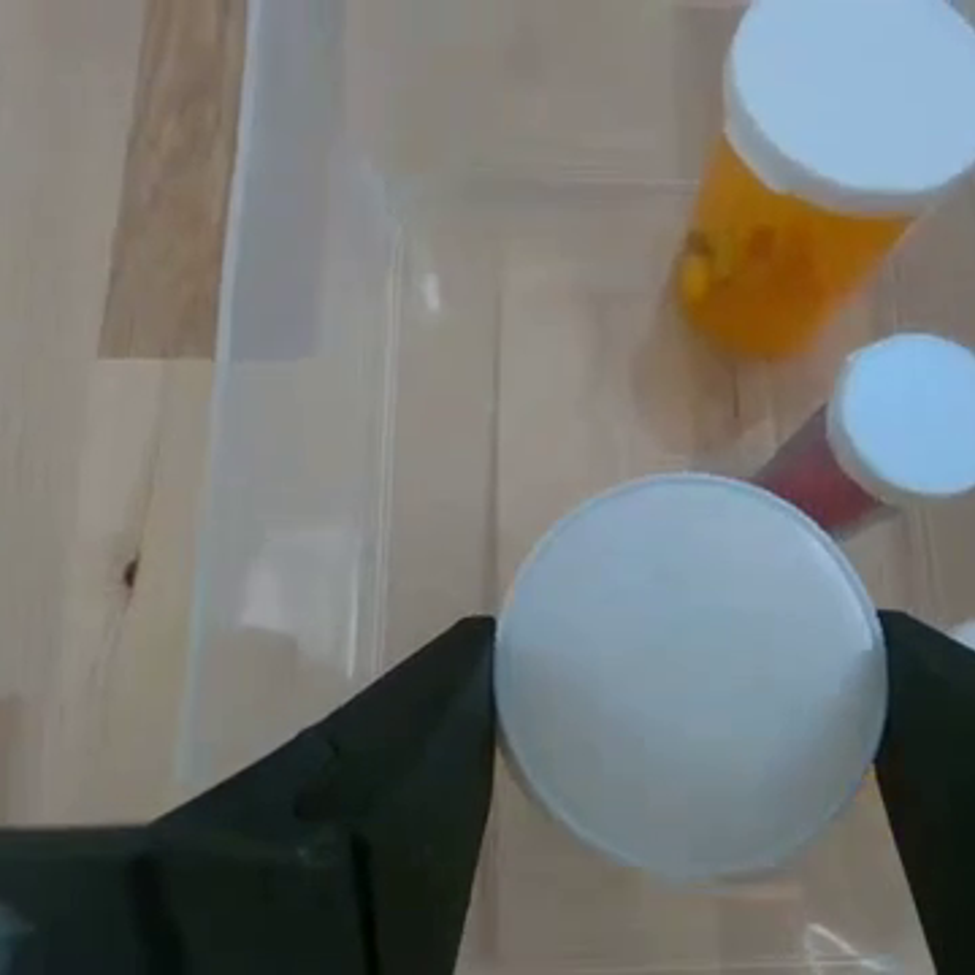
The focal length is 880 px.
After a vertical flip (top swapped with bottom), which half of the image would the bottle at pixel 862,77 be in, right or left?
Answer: Right.
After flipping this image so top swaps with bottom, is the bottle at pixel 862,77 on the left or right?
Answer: Right.
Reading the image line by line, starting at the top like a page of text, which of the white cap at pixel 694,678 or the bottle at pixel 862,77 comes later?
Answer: The white cap.
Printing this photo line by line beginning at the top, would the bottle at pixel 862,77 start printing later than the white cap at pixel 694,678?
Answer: No.
